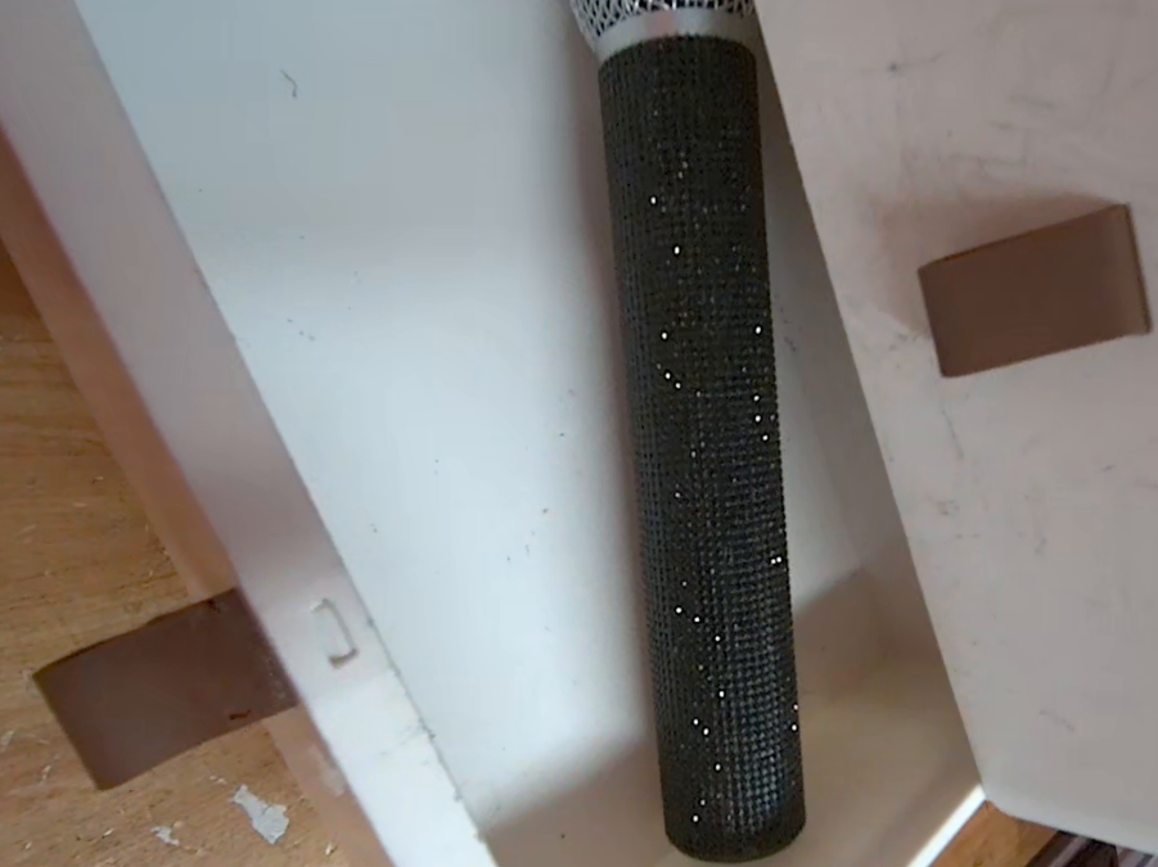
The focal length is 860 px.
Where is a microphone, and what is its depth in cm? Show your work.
Position in the image: (702, 455)
Opposite edges: (624, 347), (773, 329)
Span in the image = √((773 - 624)² + (347 - 329)²) = 150 px
True span ≈ 3.7 cm
Distance = focal length × true span / span in the image = 860 × 3.7 / 150 = 21.2 cm
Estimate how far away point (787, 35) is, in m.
0.17
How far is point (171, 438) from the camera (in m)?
0.12
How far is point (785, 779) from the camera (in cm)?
22.7
